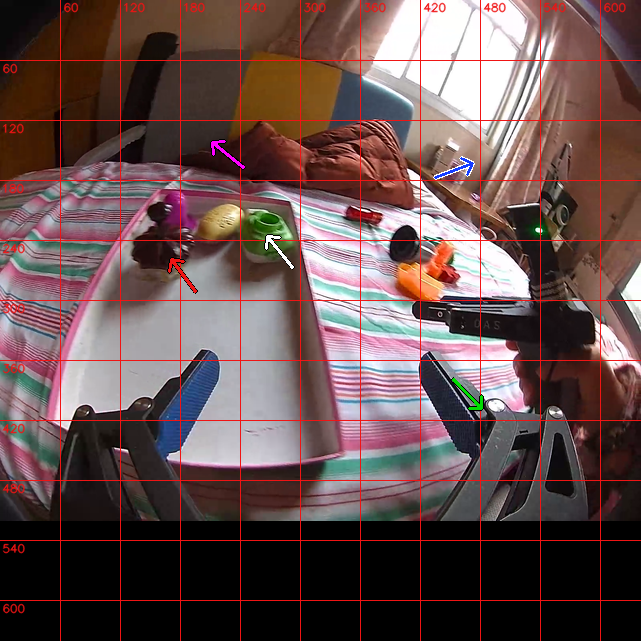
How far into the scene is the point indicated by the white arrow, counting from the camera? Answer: It's roughly 23.5 cm from the lens.
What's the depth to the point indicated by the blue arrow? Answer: That's 134.5 cm.
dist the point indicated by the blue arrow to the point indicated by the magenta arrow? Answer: Close to 163.0 cm.
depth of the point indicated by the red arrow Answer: 18.2 cm.
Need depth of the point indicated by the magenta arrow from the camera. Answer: 78.5 cm, roughly.
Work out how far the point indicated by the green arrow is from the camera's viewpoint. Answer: 6.2 cm.
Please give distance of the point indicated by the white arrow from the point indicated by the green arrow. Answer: Estimated: 22.1 cm.
